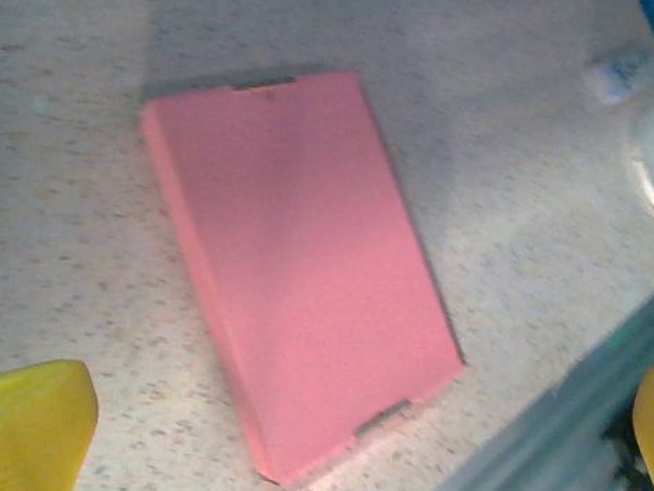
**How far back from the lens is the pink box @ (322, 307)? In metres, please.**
0.288 metres

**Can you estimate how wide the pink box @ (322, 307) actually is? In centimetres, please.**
13.0 centimetres

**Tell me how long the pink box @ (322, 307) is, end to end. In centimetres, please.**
19.0 centimetres

